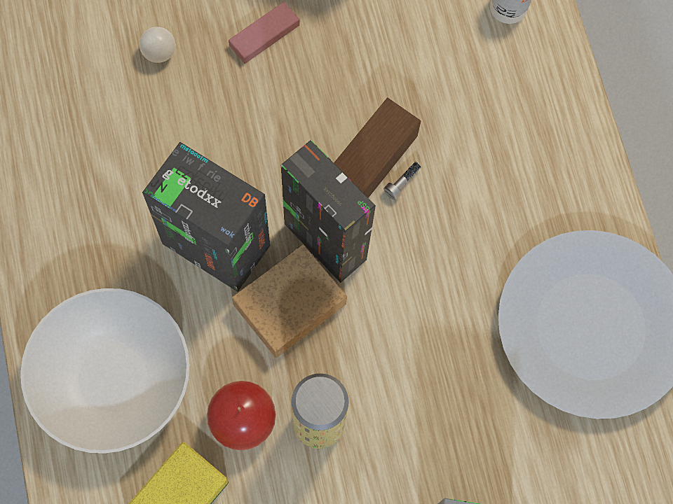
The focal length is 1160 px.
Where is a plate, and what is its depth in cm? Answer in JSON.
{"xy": [590, 324], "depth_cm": 123.2}
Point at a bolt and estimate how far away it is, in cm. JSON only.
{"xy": [401, 182], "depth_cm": 126.4}
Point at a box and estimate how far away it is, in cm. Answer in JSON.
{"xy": [209, 215], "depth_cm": 109.1}
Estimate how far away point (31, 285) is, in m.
1.234
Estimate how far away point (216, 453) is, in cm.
118.6
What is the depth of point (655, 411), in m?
1.210
